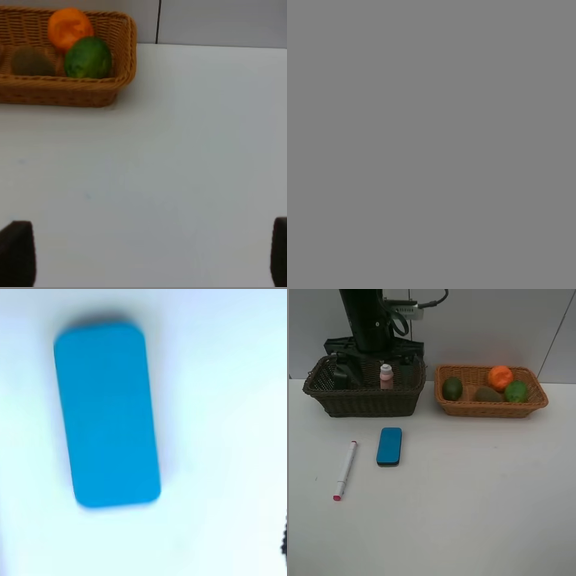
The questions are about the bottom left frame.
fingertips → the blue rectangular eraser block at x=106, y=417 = 14.1 centimeters
